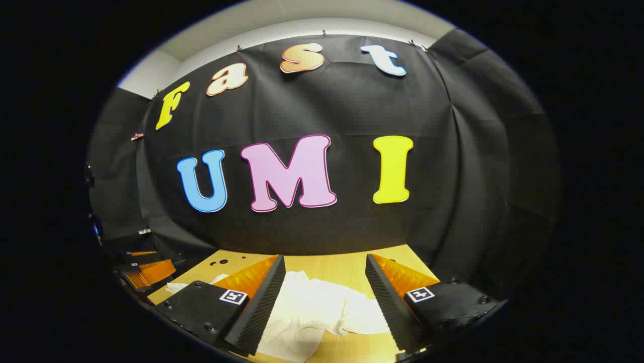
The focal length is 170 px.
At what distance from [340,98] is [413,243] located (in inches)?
34.60

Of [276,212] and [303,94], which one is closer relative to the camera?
[303,94]

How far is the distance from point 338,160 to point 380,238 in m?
0.481

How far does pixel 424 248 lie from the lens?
71.4 centimetres

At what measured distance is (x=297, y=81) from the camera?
540 mm

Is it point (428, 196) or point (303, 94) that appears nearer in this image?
point (303, 94)

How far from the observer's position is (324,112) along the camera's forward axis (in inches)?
22.63

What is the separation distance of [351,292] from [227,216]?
66.9 centimetres

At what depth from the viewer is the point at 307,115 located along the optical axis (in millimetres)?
577

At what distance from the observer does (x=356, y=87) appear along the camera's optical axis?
0.544m

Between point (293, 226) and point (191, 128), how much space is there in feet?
2.328

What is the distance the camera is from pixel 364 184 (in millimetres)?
649

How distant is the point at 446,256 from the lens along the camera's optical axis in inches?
23.39

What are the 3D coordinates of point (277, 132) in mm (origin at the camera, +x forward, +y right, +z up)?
(585, -176, 236)

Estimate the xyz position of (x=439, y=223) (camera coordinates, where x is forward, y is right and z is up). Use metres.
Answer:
(0.664, 0.609, -0.222)

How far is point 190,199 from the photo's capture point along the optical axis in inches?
23.56

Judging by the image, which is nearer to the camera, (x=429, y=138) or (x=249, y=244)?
(x=429, y=138)
